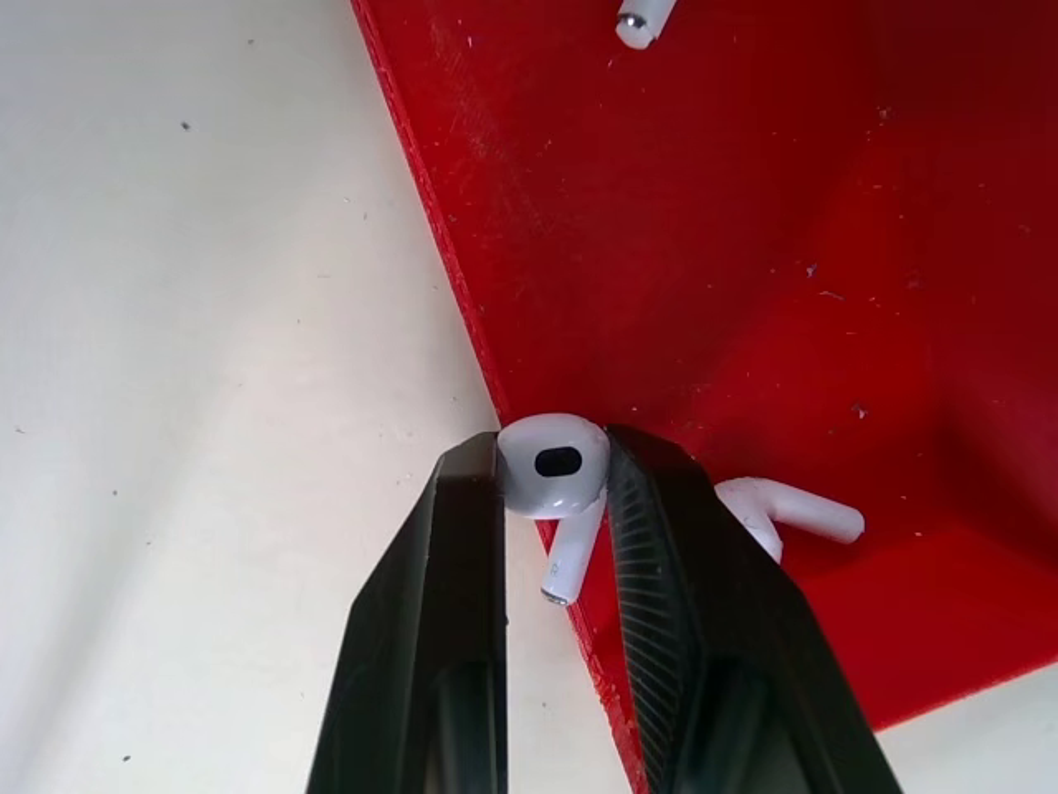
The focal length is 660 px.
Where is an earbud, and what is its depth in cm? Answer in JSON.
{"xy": [552, 454], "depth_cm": 9.3}
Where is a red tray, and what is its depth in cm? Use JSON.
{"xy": [757, 239], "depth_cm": 10.1}
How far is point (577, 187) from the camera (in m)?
0.096
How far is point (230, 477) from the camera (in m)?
0.107
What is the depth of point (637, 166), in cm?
9.7
